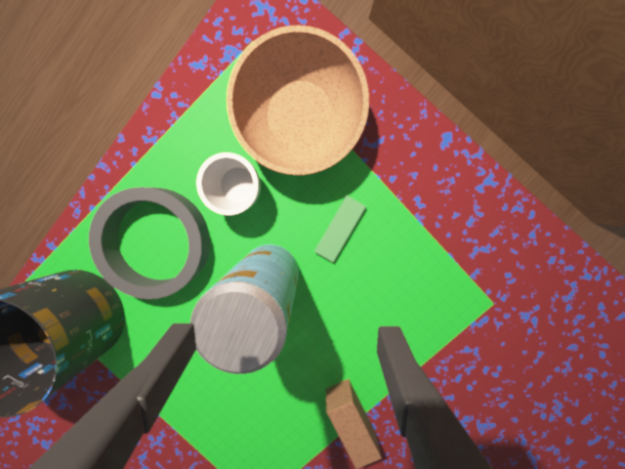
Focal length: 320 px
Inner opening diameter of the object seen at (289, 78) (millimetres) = 99
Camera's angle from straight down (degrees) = 8
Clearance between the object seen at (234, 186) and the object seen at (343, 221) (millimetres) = 68
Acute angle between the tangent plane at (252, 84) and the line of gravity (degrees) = 29
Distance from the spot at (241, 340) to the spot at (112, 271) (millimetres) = 177
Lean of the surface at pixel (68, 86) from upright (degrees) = 90
